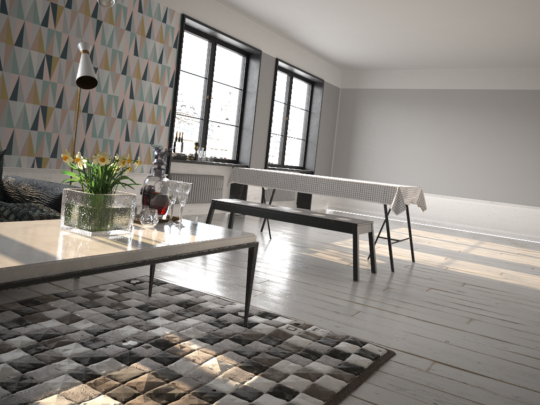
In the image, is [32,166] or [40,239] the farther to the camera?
[32,166]

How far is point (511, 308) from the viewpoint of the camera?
3.55 metres

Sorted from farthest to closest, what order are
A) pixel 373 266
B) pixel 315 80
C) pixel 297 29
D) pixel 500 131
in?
pixel 315 80, pixel 500 131, pixel 297 29, pixel 373 266

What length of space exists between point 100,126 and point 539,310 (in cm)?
440

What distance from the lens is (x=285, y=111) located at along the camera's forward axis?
28.4ft

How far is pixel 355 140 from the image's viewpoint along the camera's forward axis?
9900 mm

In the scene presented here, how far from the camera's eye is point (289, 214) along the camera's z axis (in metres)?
4.23

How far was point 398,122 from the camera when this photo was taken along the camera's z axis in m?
9.41

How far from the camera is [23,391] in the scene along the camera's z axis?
166 centimetres

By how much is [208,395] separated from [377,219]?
7761 millimetres

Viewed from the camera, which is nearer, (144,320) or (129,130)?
(144,320)

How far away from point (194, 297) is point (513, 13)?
5.22 m

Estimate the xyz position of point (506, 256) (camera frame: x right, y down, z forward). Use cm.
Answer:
(303, 68, 612)

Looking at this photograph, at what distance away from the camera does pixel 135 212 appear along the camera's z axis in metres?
2.42

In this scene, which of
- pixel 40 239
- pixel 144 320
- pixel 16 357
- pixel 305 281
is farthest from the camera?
pixel 305 281

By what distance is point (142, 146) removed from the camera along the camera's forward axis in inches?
219

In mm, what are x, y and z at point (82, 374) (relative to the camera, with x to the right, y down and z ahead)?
(-703, 642, 1821)

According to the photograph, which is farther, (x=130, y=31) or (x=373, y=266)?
(x=130, y=31)

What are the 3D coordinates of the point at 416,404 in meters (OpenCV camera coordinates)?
(0.57, 0.79, 1.91)

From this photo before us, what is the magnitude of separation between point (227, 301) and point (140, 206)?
2.83 feet

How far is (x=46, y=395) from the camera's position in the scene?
5.41 ft

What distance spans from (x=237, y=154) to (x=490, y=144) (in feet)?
15.3

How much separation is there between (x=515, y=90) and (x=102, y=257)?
857cm
